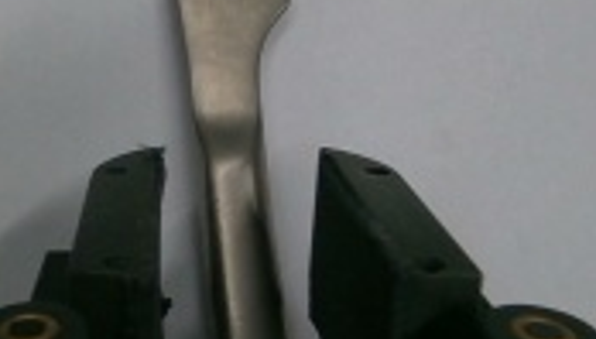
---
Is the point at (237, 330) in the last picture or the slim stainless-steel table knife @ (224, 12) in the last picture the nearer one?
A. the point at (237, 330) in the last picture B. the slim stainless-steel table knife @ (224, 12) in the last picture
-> A.
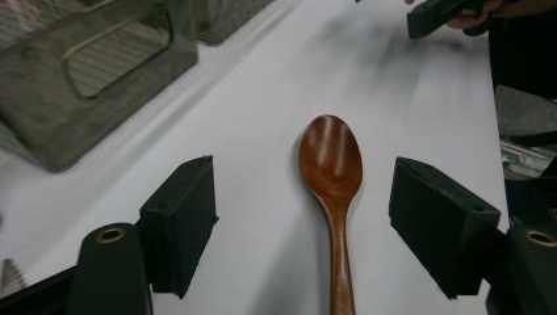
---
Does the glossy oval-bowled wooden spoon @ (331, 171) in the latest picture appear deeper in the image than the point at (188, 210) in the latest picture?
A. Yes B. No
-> A.
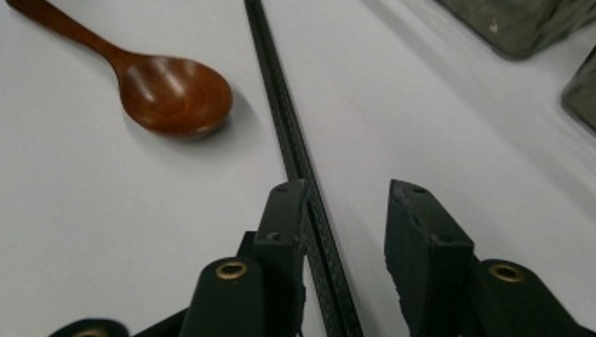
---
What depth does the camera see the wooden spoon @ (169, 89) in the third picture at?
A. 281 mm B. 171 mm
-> B.
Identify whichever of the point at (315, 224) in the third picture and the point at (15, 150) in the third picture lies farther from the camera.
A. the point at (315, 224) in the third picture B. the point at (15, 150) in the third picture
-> B.
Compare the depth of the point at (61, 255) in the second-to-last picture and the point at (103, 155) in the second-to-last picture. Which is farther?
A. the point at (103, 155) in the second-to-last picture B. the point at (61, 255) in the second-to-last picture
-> A.
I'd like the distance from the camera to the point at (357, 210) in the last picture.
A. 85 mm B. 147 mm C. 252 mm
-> B.
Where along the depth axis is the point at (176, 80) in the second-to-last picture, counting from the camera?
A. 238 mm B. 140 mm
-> A.
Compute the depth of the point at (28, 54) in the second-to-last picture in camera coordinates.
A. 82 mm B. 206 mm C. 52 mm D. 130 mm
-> D.
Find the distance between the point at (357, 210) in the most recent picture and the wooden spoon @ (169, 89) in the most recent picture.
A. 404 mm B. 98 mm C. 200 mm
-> B.
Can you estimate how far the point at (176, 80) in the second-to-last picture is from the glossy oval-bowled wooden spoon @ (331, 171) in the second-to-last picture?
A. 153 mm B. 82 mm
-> A.
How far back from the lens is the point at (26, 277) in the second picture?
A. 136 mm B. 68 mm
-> A.
